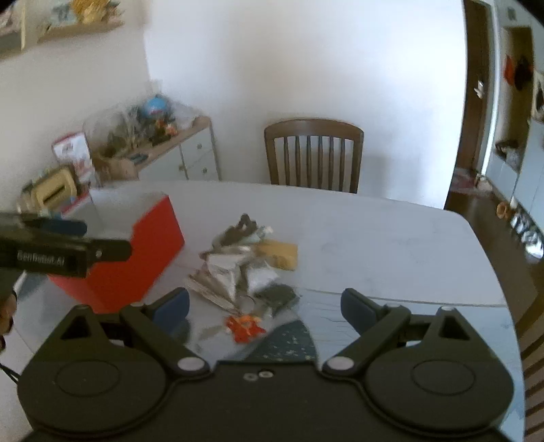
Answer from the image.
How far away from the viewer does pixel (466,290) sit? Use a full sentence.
The range from the camera to pixel (466,290) is 30.6 centimeters.
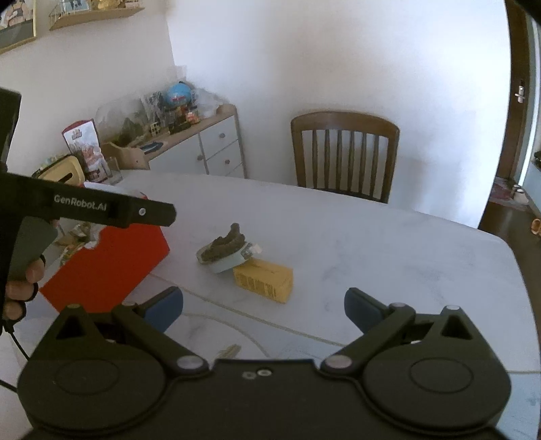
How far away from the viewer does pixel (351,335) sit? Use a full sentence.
The range from the camera to pixel (351,335) is 25.1 centimeters.
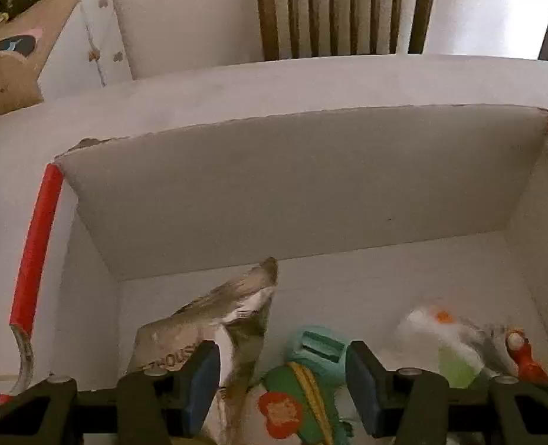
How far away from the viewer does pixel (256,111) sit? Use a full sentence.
The range from the camera to pixel (256,111) is 39.2 centimeters.
